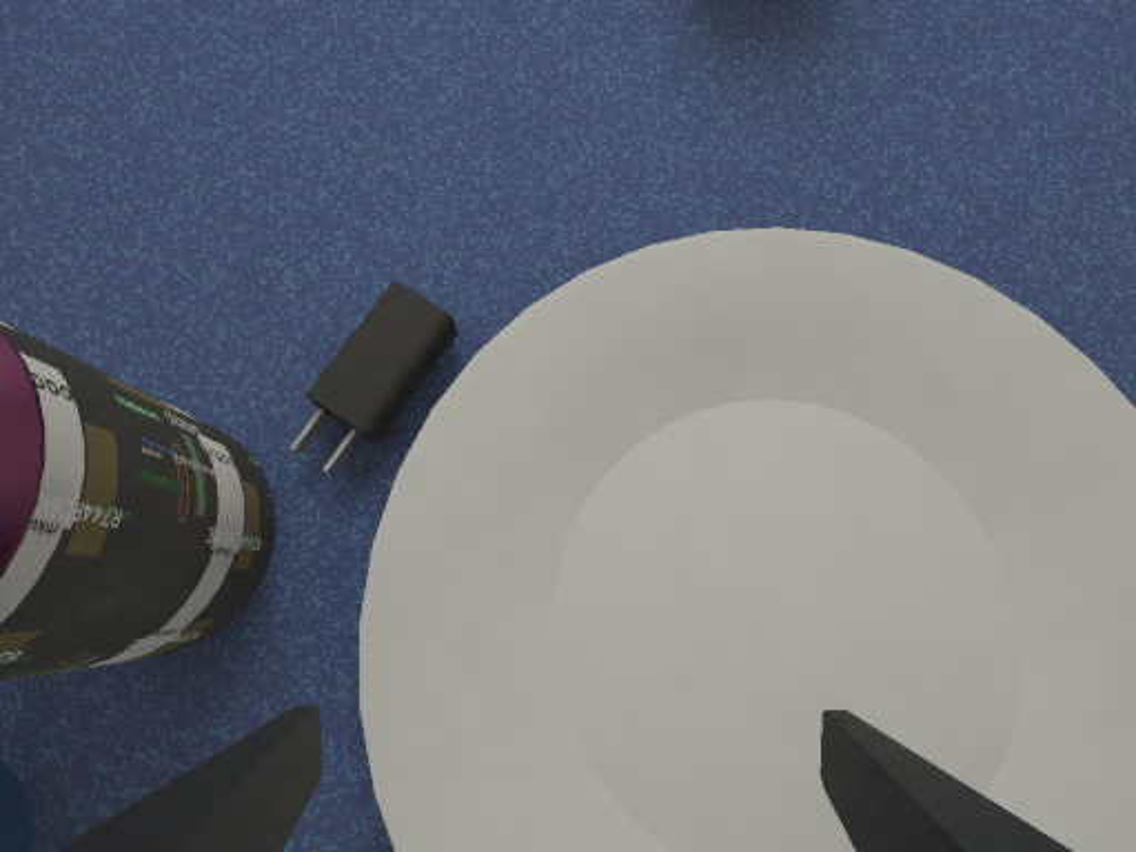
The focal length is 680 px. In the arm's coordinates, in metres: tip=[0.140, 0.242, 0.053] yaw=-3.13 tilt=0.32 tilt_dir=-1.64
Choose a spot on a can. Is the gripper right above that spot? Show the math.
Can: at (116, 518)
Where the gripper would land: (561, 662)
Offset right in the picture ≈ -0.091 m
Offset up in the picture ≈ 0.034 m
Picture right, in the arm's axes = (cos(yaw), sin(yaw)) = (cos(-3.13), sin(-3.13)) = (-1.000, -0.012)
Picture up, in the arm's axes = (-sin(yaw), cos(yaw)) = (0.012, -1.000)
Move = offset right · picture right + offset up · picture up = -0.091 · (-1.000, -0.012) + 0.034 · (0.012, -1.000) = (0.091, -0.033) m
New position = tip + move = (0.140, 0.242) + (0.091, -0.033) = (0.231, 0.209) m
Length of the move = √(0.091² + (-0.033)²) = 0.097 m
Lined up (within 0.02 m)? 0.097 ≥ 0.02, so no
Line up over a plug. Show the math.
Plug: at (378, 369)
Where the gripper would land: (561, 662)
Offset right in the picture ≈ -0.059 m
Offset up in the picture ≈ 0.088 m
Picture right, in the arm's axes = (cos(yaw), sin(yaw)) = (cos(-3.13), sin(-3.13)) = (-1.000, -0.012)
Picture up, in the arm's axes = (-sin(yaw), cos(yaw)) = (0.012, -1.000)
Move = offset right · picture right + offset up · picture up = -0.059 · (-1.000, -0.012) + 0.088 · (0.012, -1.000) = (0.060, -0.087) m
New position = tip + move = (0.140, 0.242) + (0.060, -0.087) = (0.200, 0.155) m
Length of the move = √(0.060² + (-0.087)²) = 0.106 m
Lined up before the move (within 0.02 m)? 0.106 ≥ 0.02, so no
